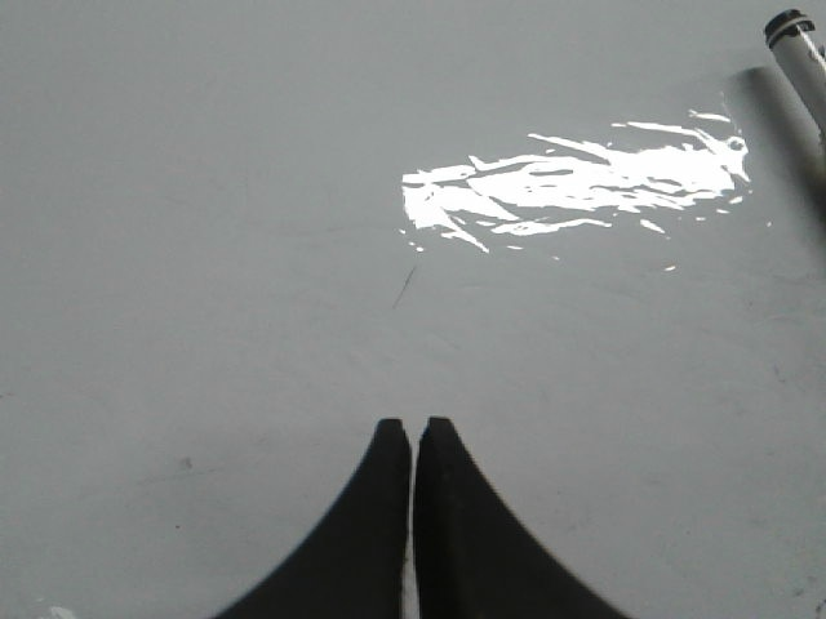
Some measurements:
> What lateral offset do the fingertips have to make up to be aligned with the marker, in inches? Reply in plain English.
Should be 5.3 inches right.
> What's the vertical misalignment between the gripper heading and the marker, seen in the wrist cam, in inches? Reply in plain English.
Around 3.0 inches up, I think.
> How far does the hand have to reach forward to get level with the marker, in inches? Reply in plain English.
Estimated 5.5 inches.
